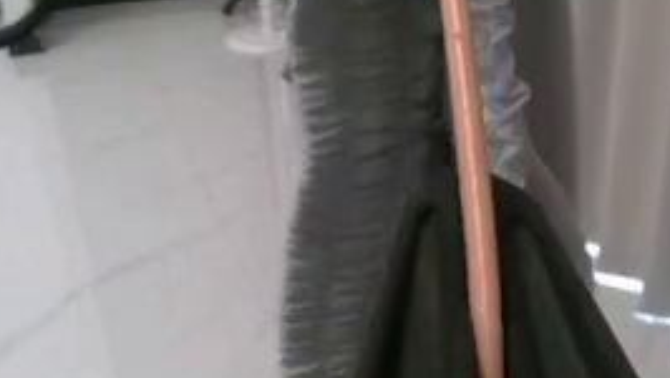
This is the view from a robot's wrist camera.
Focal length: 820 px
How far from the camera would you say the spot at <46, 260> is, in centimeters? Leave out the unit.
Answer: 197.3
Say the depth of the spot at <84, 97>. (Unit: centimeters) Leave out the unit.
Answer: 286.5
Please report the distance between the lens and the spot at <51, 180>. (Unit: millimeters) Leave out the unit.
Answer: 2328
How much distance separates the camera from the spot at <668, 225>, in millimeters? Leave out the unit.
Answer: 1591
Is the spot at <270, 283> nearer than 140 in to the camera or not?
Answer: yep
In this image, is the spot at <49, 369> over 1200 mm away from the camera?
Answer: yep
